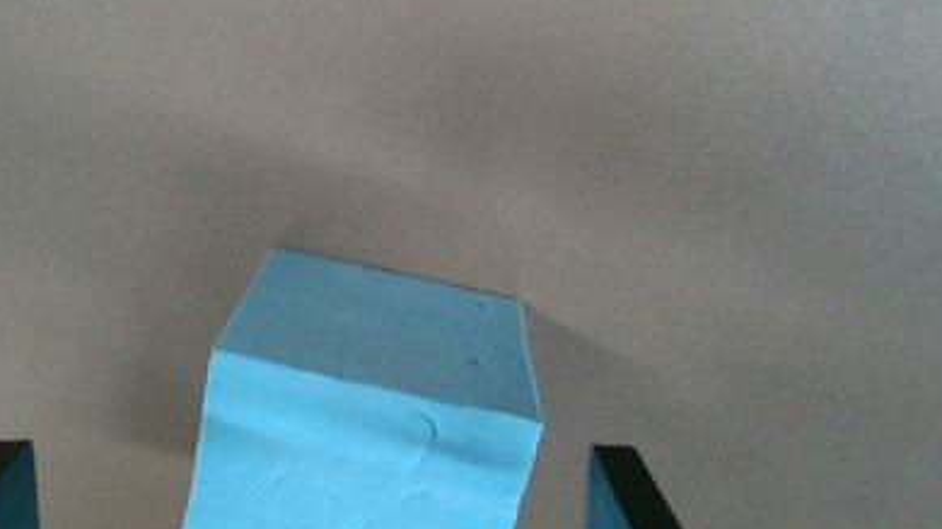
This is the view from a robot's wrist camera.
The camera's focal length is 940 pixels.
Straight-line range from the fingertips to the blue block located at (370, 411): 18 millimeters.
